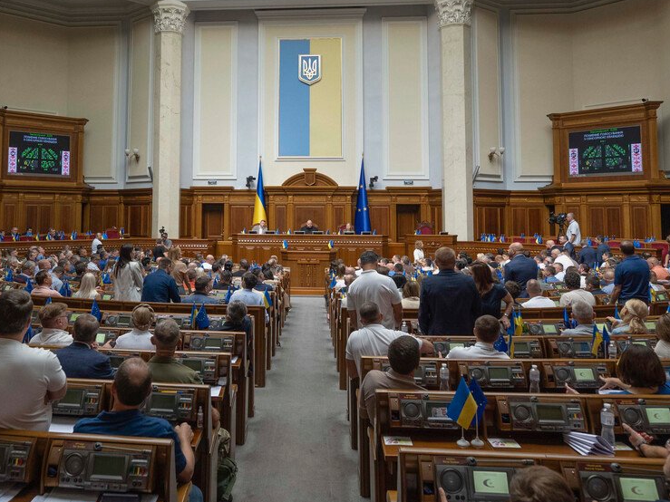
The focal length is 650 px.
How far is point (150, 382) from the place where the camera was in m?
3.09

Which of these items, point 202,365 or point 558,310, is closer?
point 202,365

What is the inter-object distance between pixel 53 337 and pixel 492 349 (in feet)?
10.7

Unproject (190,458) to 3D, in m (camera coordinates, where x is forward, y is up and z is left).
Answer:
(3.13, -0.96, 0.69)

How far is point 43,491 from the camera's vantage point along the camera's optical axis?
2781 mm

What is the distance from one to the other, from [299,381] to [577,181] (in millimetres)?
13751

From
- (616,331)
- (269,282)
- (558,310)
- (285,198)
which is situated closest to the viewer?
(616,331)

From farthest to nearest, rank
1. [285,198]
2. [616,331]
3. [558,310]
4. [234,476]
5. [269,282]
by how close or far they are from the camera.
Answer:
[285,198] > [269,282] > [558,310] > [616,331] > [234,476]

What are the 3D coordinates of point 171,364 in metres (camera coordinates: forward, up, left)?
(4.12, -0.71, 1.05)

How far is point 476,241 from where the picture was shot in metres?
17.5

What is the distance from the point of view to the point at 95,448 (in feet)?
9.21

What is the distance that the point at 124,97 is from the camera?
19955mm

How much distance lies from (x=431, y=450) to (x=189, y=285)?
6.86 metres

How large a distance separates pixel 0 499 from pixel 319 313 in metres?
10.1

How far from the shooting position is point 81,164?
19169 millimetres

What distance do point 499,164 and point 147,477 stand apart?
59.9ft

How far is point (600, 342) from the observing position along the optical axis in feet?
18.8

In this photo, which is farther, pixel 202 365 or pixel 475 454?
pixel 202 365

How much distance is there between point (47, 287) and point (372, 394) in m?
6.35

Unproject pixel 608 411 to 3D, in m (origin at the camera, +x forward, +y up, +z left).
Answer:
(3.44, -0.75, -1.29)

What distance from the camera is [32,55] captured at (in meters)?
19.3

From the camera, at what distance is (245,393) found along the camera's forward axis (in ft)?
19.3

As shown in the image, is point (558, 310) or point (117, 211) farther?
point (117, 211)
